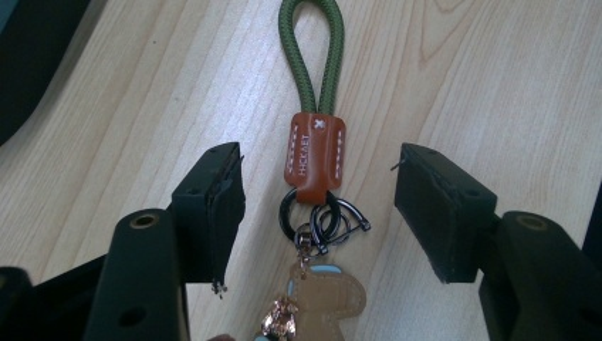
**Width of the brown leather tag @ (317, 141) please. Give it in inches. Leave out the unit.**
1.0

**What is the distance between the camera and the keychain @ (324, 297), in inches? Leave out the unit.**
5.3

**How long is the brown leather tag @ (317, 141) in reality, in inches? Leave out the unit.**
1.5

